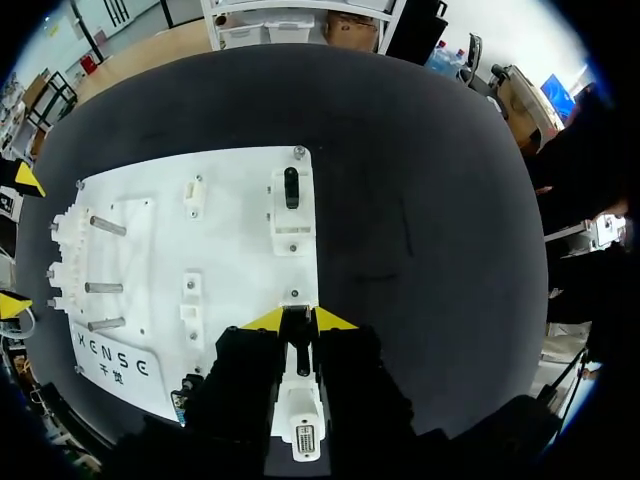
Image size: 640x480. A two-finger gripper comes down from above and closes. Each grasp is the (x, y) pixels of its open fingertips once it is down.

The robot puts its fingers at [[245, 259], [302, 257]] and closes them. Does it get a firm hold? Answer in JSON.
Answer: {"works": false, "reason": "misses"}

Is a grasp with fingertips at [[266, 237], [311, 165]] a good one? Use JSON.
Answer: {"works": true}

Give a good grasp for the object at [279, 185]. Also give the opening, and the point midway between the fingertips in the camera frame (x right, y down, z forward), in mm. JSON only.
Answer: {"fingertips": [[267, 203], [315, 201]], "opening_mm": 31, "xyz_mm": [-11, -20, 134]}

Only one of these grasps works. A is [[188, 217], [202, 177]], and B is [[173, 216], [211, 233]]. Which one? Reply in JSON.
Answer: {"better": "A", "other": "misses"}

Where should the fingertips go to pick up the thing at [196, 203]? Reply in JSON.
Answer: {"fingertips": [[179, 195], [215, 201]]}

